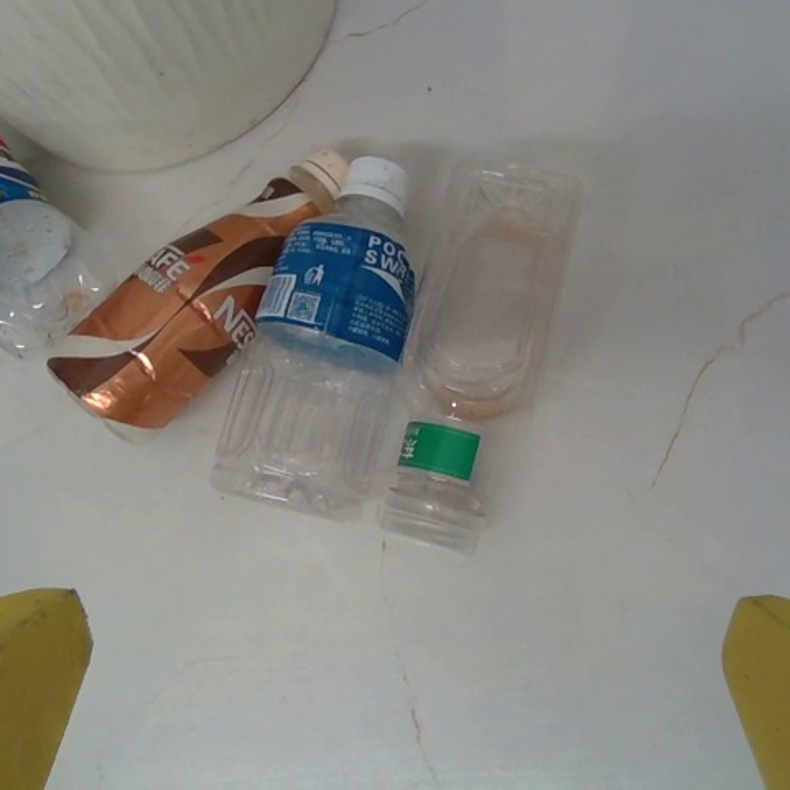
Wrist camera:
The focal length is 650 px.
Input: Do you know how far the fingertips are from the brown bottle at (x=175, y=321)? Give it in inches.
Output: 8.4in
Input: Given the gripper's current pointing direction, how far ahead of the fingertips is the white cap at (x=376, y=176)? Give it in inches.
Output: 9.1in
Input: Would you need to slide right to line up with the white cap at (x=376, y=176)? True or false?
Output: false
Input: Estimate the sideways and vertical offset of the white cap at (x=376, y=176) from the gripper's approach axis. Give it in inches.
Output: left 0.5in / up 1.2in
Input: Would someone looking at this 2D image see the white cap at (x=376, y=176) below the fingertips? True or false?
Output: false
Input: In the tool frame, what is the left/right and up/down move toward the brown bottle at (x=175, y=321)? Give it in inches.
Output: left 3.8in / down 0.9in
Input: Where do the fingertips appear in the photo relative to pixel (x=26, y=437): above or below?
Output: below
